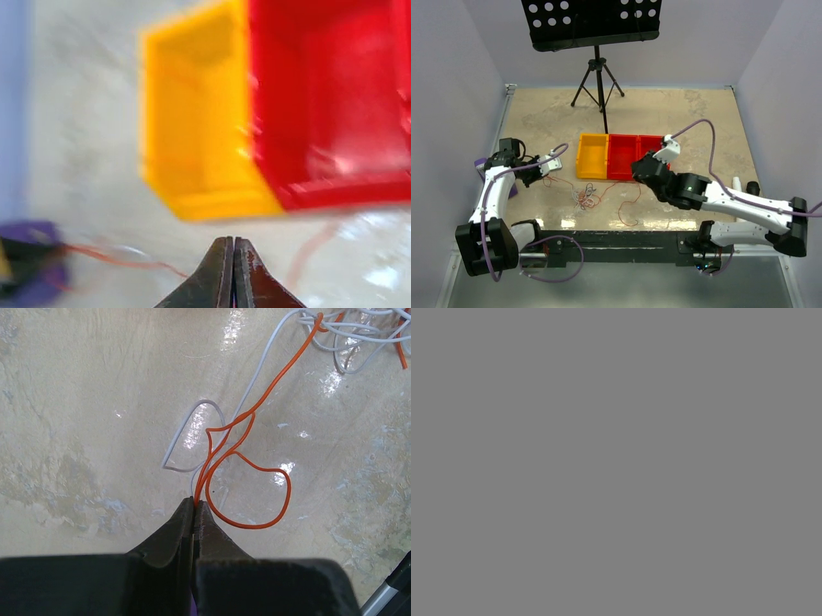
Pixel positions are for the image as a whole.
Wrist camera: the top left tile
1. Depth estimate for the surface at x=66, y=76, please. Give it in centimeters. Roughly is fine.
66 cm
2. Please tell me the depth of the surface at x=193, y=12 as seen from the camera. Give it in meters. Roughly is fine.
0.38 m
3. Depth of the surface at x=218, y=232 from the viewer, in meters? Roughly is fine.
0.43 m
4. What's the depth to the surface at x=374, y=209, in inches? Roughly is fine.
13 in
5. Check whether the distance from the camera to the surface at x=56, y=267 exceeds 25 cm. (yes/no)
yes
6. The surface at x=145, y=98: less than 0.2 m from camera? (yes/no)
no
